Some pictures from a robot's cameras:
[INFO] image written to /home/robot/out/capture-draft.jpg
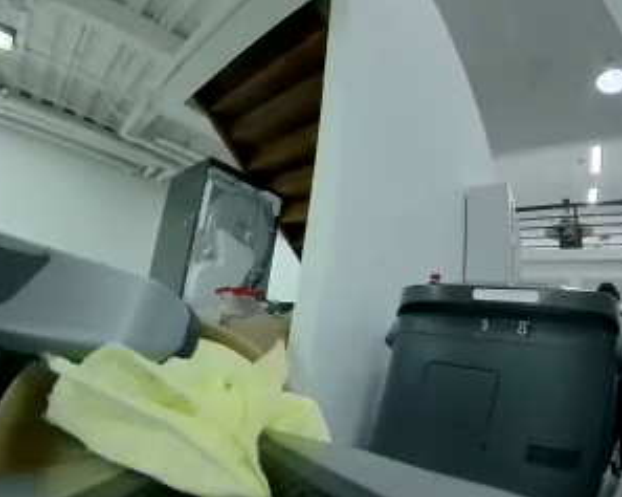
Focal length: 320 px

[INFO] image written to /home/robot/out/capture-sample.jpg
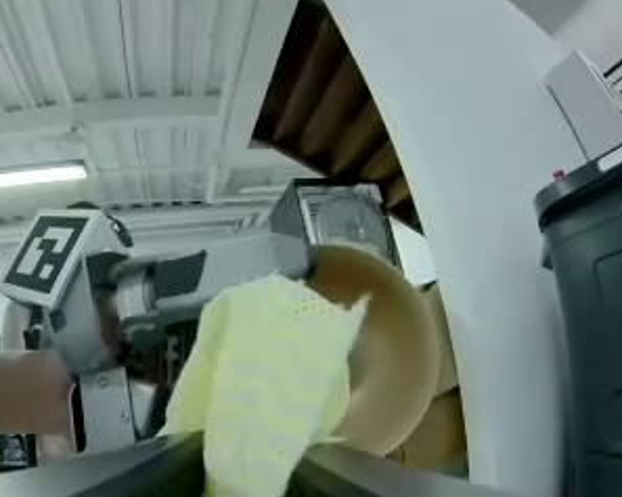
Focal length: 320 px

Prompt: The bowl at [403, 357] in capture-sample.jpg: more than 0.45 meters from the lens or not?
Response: no

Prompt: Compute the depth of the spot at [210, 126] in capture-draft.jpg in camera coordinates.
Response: about 2.47 meters

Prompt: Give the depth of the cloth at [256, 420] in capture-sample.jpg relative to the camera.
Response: about 0.09 meters

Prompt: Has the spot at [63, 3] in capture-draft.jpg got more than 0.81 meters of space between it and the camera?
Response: yes

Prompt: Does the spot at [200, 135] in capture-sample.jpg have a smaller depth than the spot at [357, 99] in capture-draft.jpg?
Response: no

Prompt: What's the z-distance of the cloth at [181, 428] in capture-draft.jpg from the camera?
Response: about 0.08 meters

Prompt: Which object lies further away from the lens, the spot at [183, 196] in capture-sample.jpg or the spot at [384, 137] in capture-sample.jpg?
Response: the spot at [183, 196] in capture-sample.jpg

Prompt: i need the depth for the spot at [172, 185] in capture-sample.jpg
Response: about 3.10 meters

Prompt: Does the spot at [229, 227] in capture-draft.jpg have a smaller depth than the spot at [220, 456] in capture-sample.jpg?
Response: no

